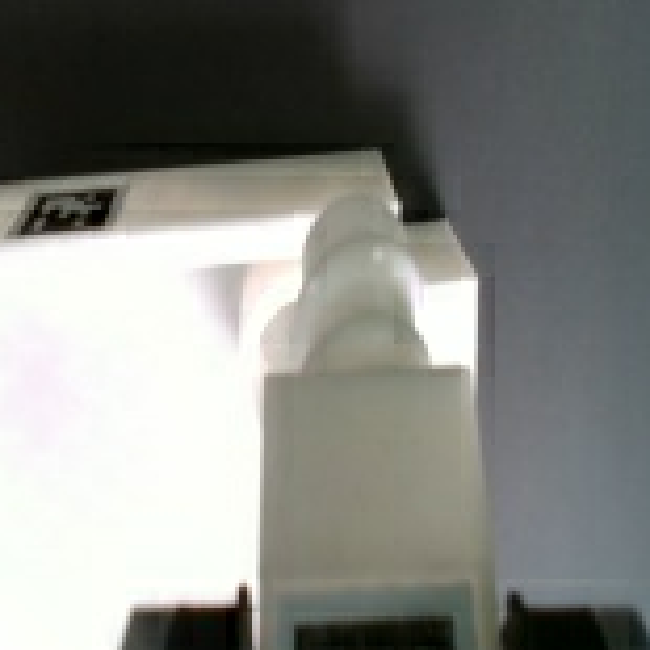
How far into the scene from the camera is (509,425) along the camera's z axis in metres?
0.210

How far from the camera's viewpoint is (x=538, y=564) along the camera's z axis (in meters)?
0.222

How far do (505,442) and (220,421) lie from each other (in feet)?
0.295

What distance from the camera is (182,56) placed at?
177 mm

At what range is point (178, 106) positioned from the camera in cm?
18.0

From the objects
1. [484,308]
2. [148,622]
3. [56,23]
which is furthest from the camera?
[484,308]

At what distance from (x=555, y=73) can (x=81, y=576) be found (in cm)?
16.4

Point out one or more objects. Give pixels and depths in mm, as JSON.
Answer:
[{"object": "held leg", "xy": [379, 513], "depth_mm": 78}]

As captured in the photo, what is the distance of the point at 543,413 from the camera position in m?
0.210

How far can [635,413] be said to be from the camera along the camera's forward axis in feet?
0.703

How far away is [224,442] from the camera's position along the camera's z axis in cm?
20.0

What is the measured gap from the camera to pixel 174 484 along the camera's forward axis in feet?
0.660

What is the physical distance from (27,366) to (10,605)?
0.147ft

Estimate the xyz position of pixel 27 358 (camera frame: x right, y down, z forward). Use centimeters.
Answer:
(-8.4, 0.5, 18.9)

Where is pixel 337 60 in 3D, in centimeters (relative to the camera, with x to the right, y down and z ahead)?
(0.3, -4.1, 18.1)

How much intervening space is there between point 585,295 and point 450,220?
1.81 inches

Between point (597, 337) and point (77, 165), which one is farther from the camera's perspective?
point (597, 337)

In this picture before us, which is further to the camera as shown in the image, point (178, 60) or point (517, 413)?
point (517, 413)
